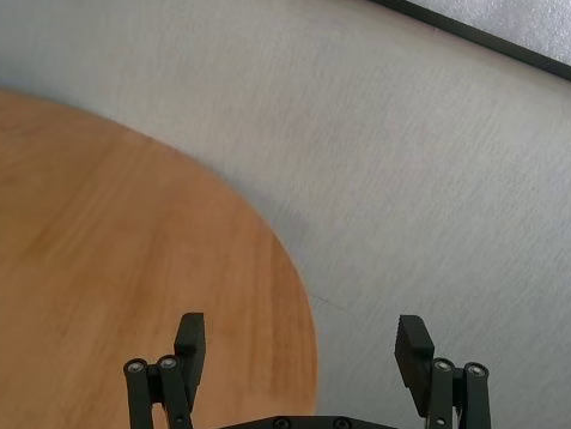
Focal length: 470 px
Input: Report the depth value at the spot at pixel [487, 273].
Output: 0.561 m
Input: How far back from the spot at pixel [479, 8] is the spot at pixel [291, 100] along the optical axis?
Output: 0.100 m
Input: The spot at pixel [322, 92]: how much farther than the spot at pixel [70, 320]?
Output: 0.205 m
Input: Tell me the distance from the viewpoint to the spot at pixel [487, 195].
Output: 0.523 m
